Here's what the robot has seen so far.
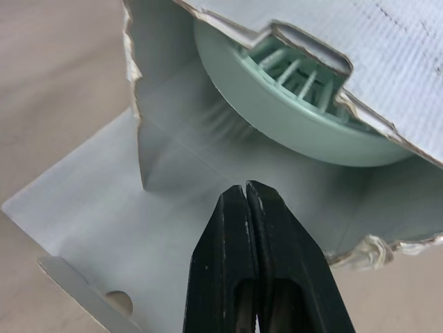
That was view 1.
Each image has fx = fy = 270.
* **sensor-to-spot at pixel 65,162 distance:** 5.7in.
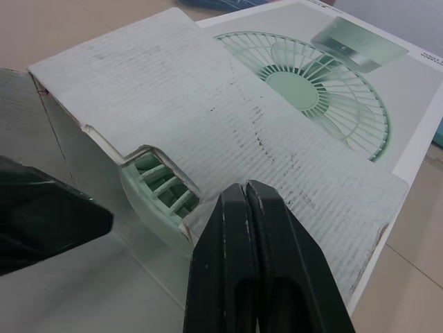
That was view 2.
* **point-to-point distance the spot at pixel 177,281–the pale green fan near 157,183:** 3.0in.
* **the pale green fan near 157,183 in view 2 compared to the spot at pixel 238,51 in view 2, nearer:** The pale green fan near 157,183 in view 2.
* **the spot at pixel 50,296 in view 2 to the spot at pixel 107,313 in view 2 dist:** 1.2in.
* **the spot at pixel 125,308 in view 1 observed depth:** 4.5in.
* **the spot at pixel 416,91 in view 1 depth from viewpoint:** 3.3in.
